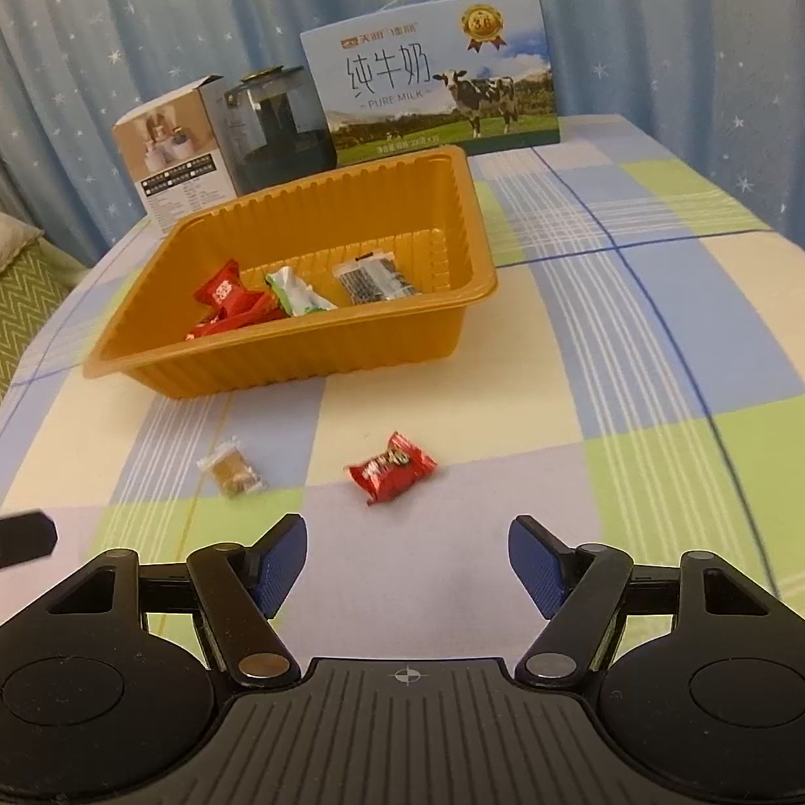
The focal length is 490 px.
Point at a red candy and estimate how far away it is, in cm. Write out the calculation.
Location: (392, 468)
Edge pixels: (380, 454), (407, 490)
Span in pixels = √((407 − 380)² + (490 − 454)²) = 45 px
True span ≈ 2.3 cm
Depth = focal length × true span / span in pixels = 490 × 2.3 / 45 = 25.0 cm
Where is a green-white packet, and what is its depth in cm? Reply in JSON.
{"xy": [293, 292], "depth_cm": 34.1}
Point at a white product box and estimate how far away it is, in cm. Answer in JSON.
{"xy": [173, 151], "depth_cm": 51.6}
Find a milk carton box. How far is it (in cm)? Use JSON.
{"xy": [441, 73], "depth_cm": 47.0}
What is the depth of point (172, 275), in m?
0.381
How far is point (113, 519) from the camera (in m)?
0.273
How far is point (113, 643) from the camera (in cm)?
5.5
